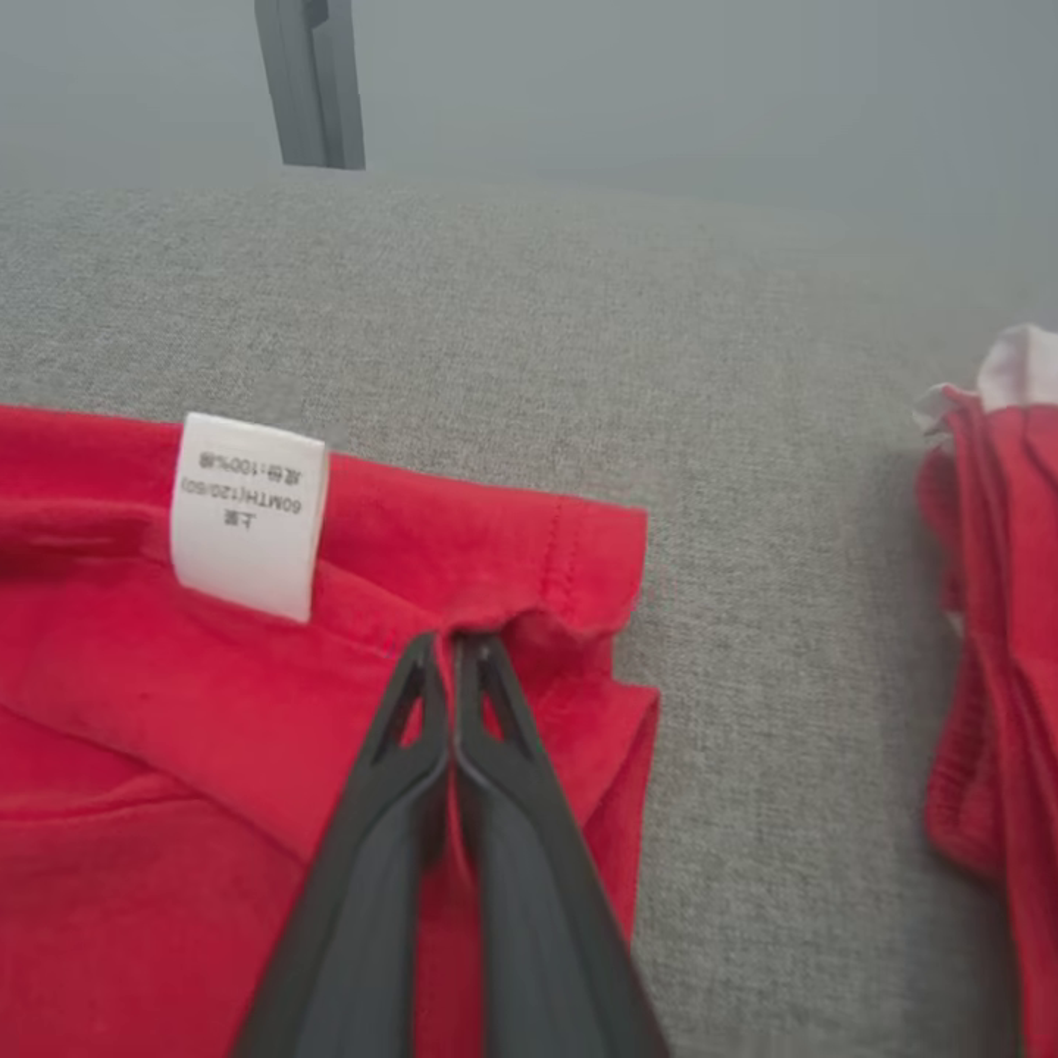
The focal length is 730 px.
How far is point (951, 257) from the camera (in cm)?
27.6
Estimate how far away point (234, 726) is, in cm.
12.1
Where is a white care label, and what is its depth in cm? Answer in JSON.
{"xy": [247, 516], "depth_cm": 11.7}
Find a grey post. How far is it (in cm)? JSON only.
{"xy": [307, 83], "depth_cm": 57.3}
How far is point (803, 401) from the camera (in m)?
0.204
